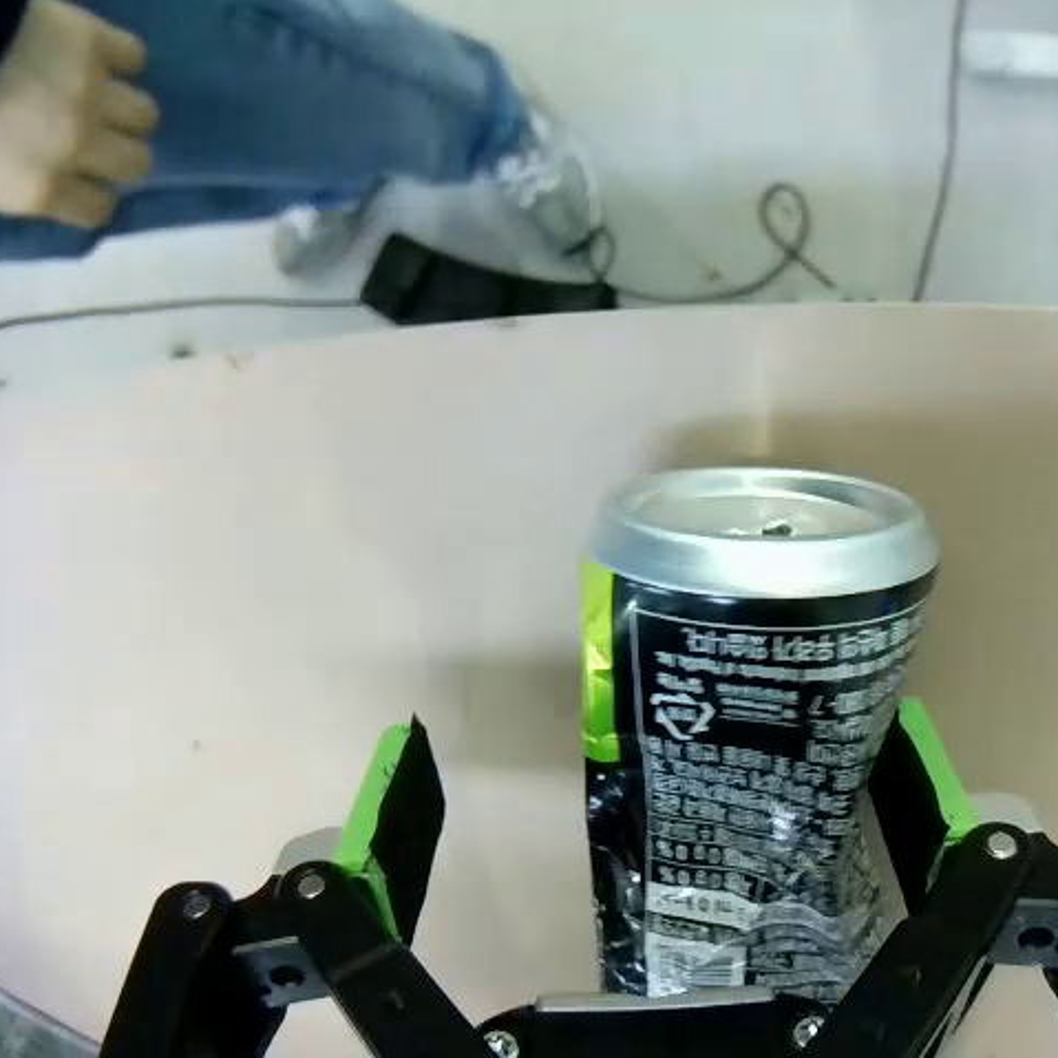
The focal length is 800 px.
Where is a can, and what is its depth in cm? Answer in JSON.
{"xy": [754, 595], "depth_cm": 9.1}
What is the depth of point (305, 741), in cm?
16.3
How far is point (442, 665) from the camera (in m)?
0.151
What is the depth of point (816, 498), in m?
0.110
